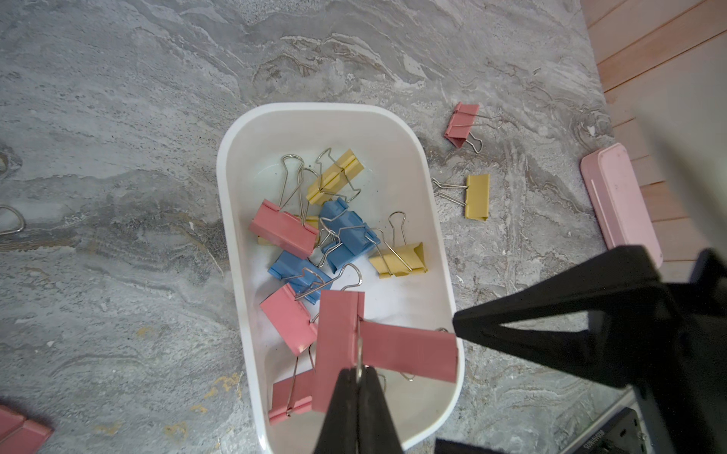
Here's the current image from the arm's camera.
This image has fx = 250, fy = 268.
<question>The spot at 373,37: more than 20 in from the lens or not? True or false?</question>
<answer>false</answer>
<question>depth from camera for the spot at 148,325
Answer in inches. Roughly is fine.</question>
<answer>about 7 in</answer>
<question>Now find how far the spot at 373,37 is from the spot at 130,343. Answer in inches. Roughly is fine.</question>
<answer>about 14 in</answer>
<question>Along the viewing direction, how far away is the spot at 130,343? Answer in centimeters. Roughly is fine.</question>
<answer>about 18 cm</answer>
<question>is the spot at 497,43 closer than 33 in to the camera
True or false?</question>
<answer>true</answer>
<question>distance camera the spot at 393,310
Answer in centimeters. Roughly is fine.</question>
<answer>about 26 cm</answer>
